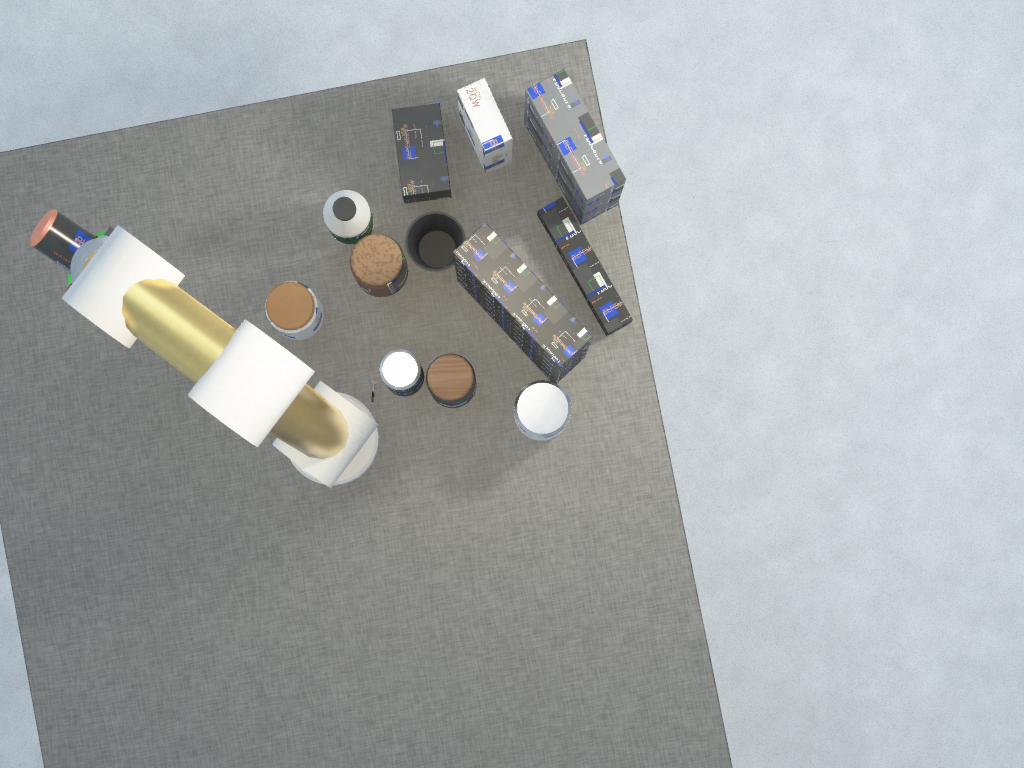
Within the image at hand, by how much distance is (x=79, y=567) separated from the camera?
120.49 inches

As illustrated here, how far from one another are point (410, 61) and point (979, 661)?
138.2cm

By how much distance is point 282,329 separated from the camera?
2972mm

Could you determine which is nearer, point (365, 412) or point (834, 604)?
point (365, 412)

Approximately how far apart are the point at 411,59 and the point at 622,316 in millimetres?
997

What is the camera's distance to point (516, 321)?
278.1 centimetres

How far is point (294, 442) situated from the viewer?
270.8cm

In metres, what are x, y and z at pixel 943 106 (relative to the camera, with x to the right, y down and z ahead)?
(0.728, -0.468, 3.866)

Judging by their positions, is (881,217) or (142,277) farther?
(881,217)

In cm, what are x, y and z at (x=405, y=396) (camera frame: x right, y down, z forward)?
(-14.3, 1.7, 307.8)

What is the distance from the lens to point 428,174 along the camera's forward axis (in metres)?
3.031

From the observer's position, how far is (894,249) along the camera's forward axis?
384.9 cm

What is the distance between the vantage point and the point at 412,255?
3021 mm

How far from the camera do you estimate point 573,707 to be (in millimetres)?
3049

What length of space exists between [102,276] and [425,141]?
25.84 inches

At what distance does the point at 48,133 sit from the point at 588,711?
1473 millimetres

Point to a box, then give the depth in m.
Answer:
(485,125), 2.916 m

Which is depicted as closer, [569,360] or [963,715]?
[569,360]
